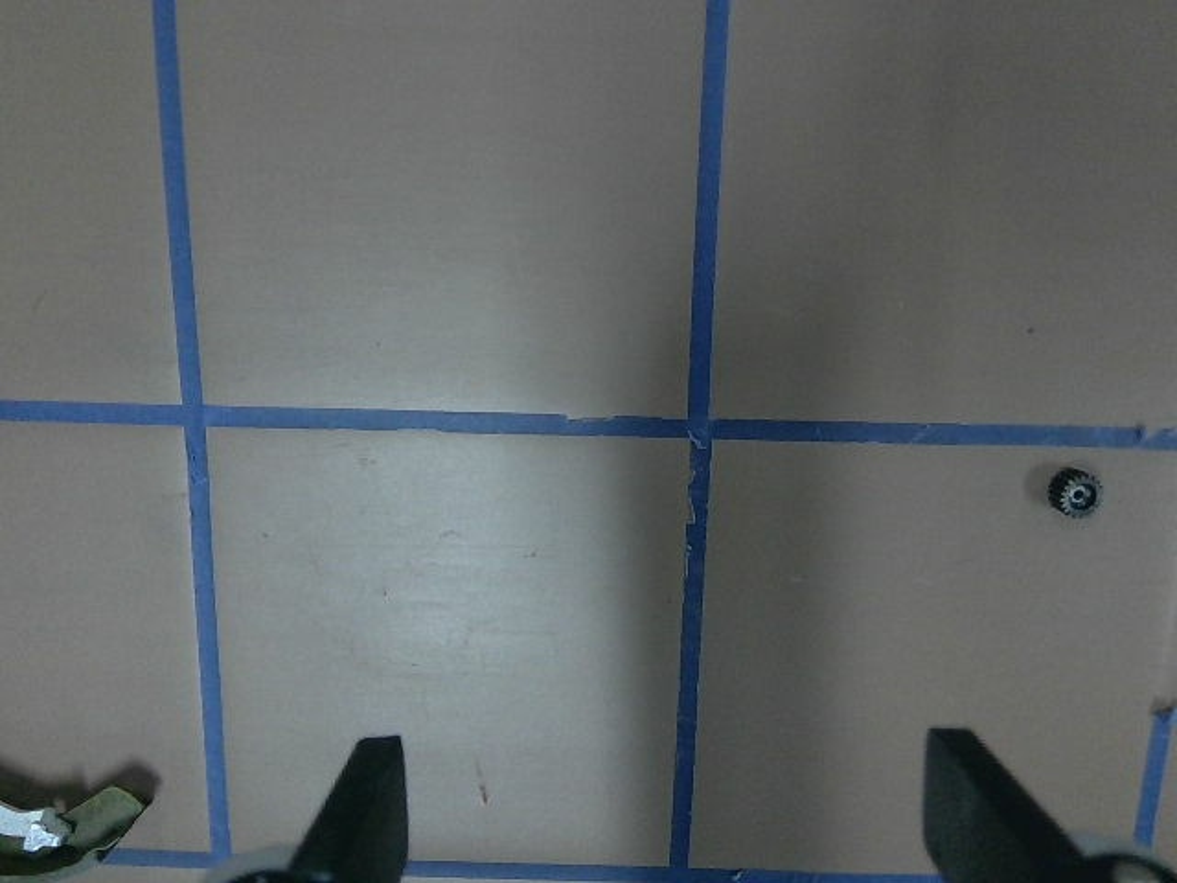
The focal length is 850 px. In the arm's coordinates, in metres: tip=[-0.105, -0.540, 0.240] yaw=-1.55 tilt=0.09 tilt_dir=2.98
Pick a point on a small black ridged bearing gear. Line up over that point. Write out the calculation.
Small black ridged bearing gear: at (1076, 492)
Spot straight below the gripper: (628, 464)
Offset right in the picture ≈ 0.213 m
Offset up in the picture ≈ -0.014 m
Picture right, in the arm's axes = (cos(yaw), sin(yaw)) = (cos(-1.55), sin(-1.55)) = (0.021, -1.000)
Picture up, in the arm's axes = (-sin(yaw), cos(yaw)) = (1.000, 0.021)
Move = offset right · picture right + offset up · picture up = 0.213 · (0.021, -1.000) + (-0.014) · (1.000, 0.021) = (-0.010, -0.213) m
New position = tip + move = (-0.105, -0.540) + (-0.010, -0.213) = (-0.115, -0.753) m
Length of the move = √((-0.010)² + (-0.213)²) = 0.213 m
Lined up before moving (within 0.02 m)? 0.213 ≥ 0.02, so no
